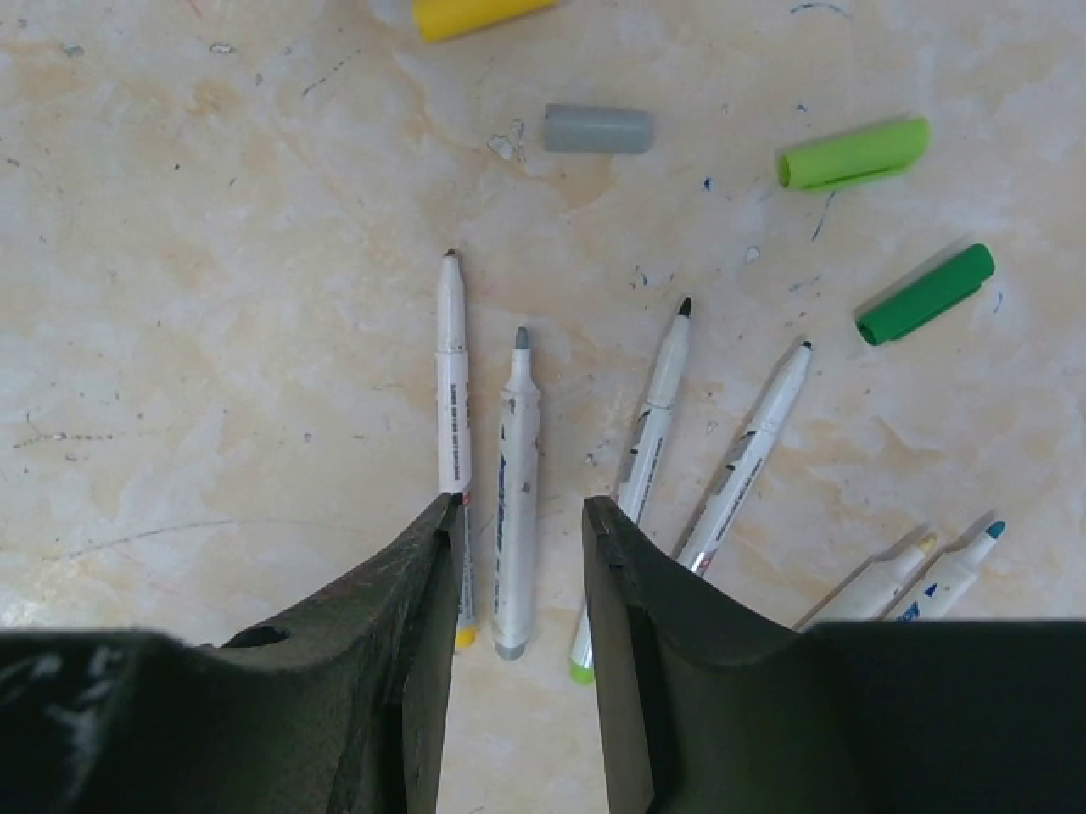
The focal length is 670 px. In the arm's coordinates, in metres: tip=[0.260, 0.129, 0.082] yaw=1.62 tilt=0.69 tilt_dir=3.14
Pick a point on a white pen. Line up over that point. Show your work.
White pen: pixel (518, 436)
Going straight down, the gripper lands at: (520, 442)
Gap right in the image ≈ 0.000 m
Gap up in the image ≈ 0.002 m
Image right, in the arm's axes = (cos(yaw), sin(yaw)) = (cos(1.62), sin(1.62)) = (-0.049, 0.999)
Image up, in the arm's axes = (-sin(yaw), cos(yaw)) = (-0.999, -0.049)
Move = gap right × image right + gap up × image up = 0.000 × (-0.049, 0.999) + 0.002 × (-0.999, -0.049) = (-0.002, 0.000) m
Goal = tip + move = (0.260, 0.129) + (-0.002, 0.000) = (0.258, 0.129) m
Distance to move = √((-0.002)² + 0.000²) = 0.002 m
Lined up to begin with (within 0.02 m)? 0.002 < 0.02, so yes
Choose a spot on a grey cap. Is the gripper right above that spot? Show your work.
Grey cap: pixel (574, 128)
Going straight down, the gripper lands at: (520, 442)
Gap right in the image ≈ 0.016 m
Gap up in the image ≈ 0.093 m
Image right, in the arm's axes = (cos(yaw), sin(yaw)) = (cos(1.62), sin(1.62)) = (-0.049, 0.999)
Image up, in the arm's axes = (-sin(yaw), cos(yaw)) = (-0.999, -0.049)
Move = gap right × image right + gap up × image up = 0.016 × (-0.049, 0.999) + 0.093 × (-0.999, -0.049) = (-0.094, 0.011) m
Goal = tip + move = (0.260, 0.129) + (-0.094, 0.011) = (0.166, 0.140) m
Distance to move = √((-0.094)² + 0.011²) = 0.095 m
Lined up (within 0.02 m)? 0.095 ≥ 0.02, so no
